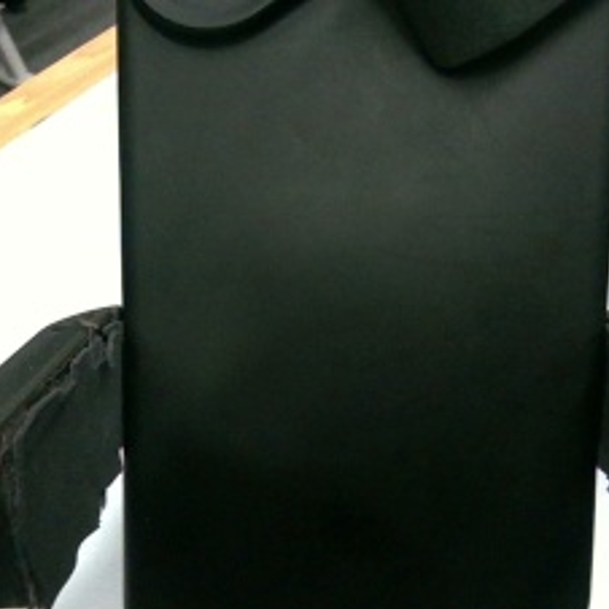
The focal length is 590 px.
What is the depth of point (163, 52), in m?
0.090
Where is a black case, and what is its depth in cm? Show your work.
Location: (370, 192)
Endpoints: (127, 323), (602, 323)
Size in pixels = 602 - 127 = 475 px
True size ≈ 7.3 cm
Depth = focal length * true size / size in pixels = 590 * 7.3 / 475 = 9.1 cm
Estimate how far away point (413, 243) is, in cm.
8.8
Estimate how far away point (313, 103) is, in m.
0.087
